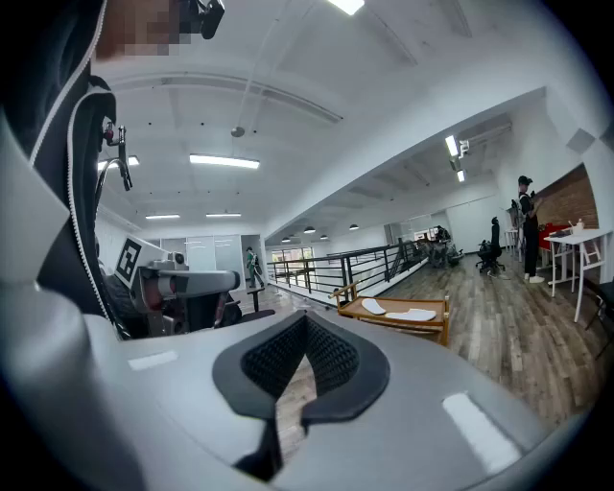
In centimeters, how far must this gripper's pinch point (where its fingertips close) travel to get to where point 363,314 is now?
87.3

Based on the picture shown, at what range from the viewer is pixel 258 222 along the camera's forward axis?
623.0 cm

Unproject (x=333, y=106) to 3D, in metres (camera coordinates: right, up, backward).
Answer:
(0.427, 2.211, -1.893)

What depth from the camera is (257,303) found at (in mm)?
1638

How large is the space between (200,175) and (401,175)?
6576 mm

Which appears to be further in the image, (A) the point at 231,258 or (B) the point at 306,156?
(A) the point at 231,258

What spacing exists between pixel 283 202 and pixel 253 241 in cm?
261.4

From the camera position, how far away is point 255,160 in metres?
2.280

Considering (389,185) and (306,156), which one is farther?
(389,185)

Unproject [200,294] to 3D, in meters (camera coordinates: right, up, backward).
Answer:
(-0.134, -0.069, -0.149)

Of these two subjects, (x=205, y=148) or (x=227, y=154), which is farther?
(x=227, y=154)

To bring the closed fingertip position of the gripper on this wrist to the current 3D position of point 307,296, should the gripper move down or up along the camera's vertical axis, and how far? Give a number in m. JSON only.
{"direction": "down", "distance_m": 1.359}

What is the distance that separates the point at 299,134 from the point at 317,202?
1531mm

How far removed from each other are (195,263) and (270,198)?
3.945m

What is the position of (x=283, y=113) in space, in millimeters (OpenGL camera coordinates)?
(-438, 2269, -2106)

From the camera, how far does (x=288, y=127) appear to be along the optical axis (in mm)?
2442

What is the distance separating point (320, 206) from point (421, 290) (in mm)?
2814

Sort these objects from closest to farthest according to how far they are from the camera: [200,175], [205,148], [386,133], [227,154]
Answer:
1. [386,133]
2. [205,148]
3. [227,154]
4. [200,175]

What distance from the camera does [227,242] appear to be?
5.529 meters

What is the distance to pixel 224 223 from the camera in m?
5.518

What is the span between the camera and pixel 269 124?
229.0 centimetres

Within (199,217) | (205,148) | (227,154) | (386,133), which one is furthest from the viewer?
(199,217)

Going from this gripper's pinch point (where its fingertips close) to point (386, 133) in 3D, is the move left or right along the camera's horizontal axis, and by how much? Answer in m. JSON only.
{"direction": "right", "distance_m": 1.057}

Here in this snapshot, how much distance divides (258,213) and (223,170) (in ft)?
9.635

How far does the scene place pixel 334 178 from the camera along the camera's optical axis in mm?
2500

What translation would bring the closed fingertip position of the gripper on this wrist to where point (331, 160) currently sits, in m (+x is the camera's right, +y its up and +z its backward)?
(0.458, 1.555, -2.437)

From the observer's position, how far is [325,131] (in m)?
2.559
